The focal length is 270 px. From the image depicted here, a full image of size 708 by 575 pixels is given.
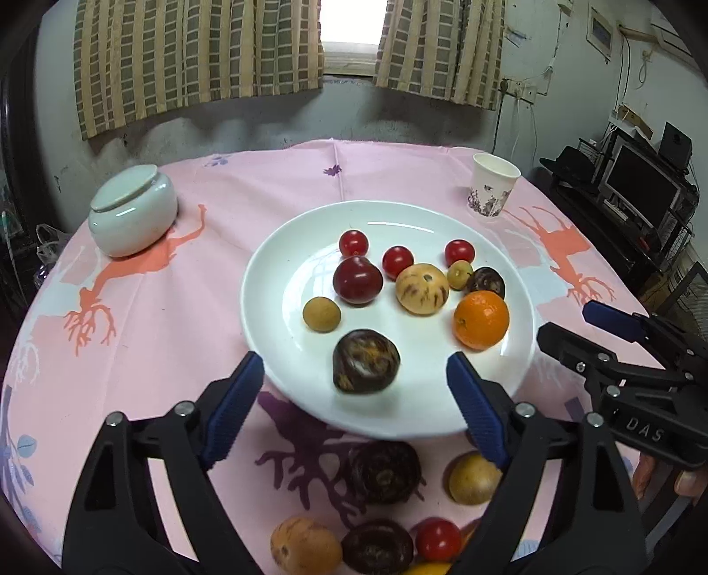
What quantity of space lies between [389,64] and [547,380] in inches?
34.08

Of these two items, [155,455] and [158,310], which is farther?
[158,310]

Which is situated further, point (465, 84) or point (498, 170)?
point (465, 84)

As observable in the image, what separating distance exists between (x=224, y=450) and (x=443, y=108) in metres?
1.121

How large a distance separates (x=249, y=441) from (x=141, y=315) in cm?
16.6

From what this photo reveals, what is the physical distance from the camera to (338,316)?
206 mm

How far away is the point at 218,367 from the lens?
0.596ft

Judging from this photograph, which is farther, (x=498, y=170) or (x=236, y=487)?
(x=498, y=170)

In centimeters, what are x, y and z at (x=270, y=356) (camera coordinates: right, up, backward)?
(-5.6, -5.1, -17.1)

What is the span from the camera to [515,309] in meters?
0.221

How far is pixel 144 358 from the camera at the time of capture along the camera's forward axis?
0.175m

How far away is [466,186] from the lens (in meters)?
0.412

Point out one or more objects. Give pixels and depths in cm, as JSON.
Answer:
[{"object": "tan mottled fruit", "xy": [421, 288], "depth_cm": 21.0}, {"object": "dark red plum", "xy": [357, 280], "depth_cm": 21.5}, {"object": "white plate", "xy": [398, 221], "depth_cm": 30.5}, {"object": "dark brown fruit", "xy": [365, 367], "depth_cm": 16.7}, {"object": "paper cup", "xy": [492, 186], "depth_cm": 31.3}, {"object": "lidded white ceramic jar", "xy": [133, 212], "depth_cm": 23.5}]

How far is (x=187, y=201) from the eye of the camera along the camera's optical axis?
0.329m

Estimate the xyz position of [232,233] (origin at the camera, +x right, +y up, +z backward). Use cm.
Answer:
(-14.1, 5.5, -29.1)

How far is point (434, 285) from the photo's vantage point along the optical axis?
0.212 meters

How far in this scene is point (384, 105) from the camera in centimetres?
82.1

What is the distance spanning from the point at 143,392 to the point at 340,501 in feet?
0.555
